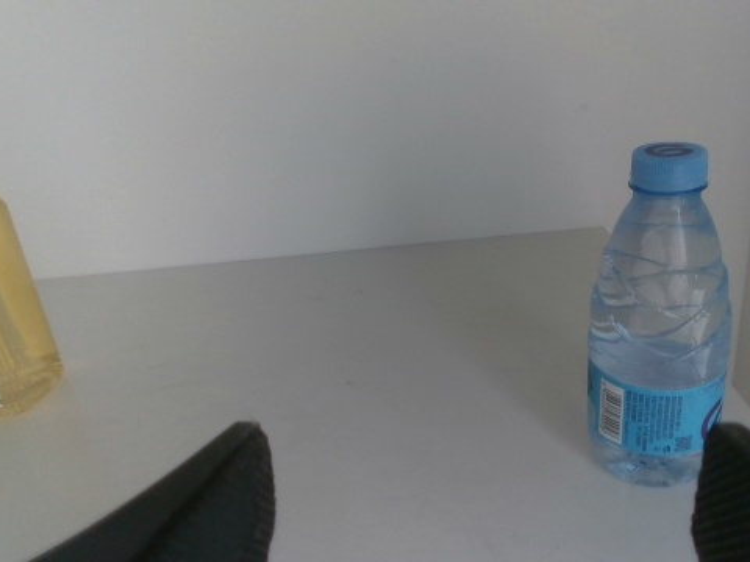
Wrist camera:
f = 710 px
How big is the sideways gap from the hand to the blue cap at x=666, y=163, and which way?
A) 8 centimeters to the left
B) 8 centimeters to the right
B) 8 centimeters to the right
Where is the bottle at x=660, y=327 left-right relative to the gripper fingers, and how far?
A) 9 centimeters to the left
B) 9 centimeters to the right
B) 9 centimeters to the right
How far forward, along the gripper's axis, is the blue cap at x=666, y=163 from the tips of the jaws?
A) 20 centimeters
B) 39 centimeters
A) 20 centimeters
